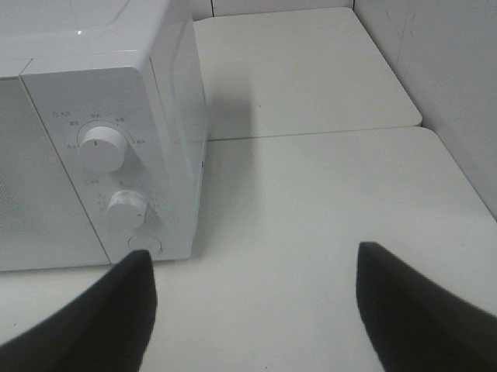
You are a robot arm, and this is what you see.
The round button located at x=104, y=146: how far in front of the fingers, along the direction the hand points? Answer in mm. 209 millimeters
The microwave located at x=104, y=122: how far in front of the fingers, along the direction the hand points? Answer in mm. 216 millimeters
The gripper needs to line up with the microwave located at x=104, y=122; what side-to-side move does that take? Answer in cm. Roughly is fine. Left 11 centimeters
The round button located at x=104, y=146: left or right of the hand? Left
